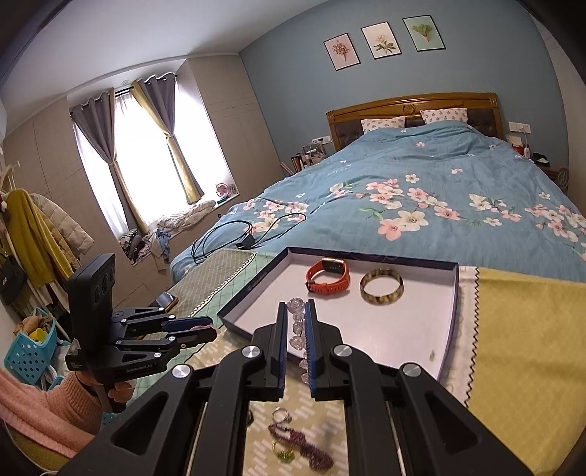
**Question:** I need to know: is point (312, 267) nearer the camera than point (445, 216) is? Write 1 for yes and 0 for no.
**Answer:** 1

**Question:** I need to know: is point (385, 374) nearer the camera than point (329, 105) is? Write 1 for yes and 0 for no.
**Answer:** 1

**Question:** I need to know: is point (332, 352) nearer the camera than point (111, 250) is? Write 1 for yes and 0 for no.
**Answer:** 1

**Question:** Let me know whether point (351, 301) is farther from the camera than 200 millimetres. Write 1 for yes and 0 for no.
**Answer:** 1

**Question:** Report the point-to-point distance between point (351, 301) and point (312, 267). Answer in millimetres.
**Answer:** 94

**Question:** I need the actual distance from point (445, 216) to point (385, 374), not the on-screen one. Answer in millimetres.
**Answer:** 613

